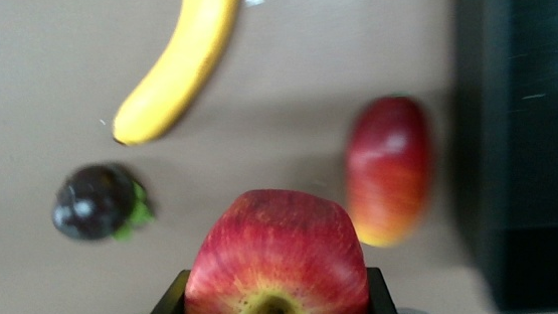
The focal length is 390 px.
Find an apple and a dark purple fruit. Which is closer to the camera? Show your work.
Apple: at (277, 279), depth ≈ 11.8 cm
Dark purple fruit: at (98, 201), depth ≈ 29.4 cm
Compare the depths: 11.8 < 29.4
Closer to the camera: apple
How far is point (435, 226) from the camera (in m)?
0.345
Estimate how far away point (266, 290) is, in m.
0.119
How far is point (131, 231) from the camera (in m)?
0.352
